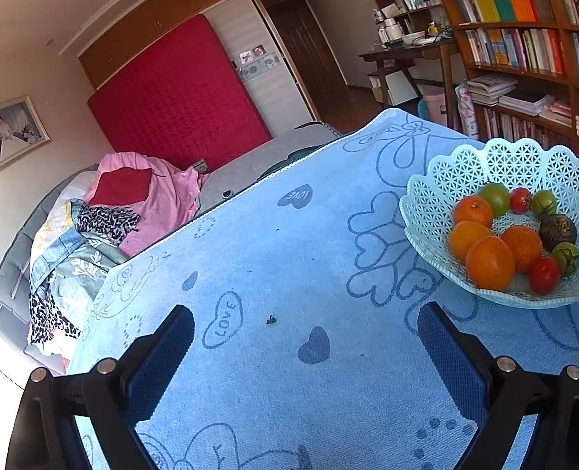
Work out which of point (x=406, y=54) and point (x=405, y=82) is closer to the camera.
Point (x=406, y=54).

Does point (x=521, y=306) fall at a range of less than 0.06m from the camera?
No.

Of point (x=235, y=372) and point (x=329, y=8), is the latter farther from the camera?
Yes.

How far from the camera would you say point (x=148, y=32) is?
2.44m.

what depth is point (x=508, y=81) at
1.06m.

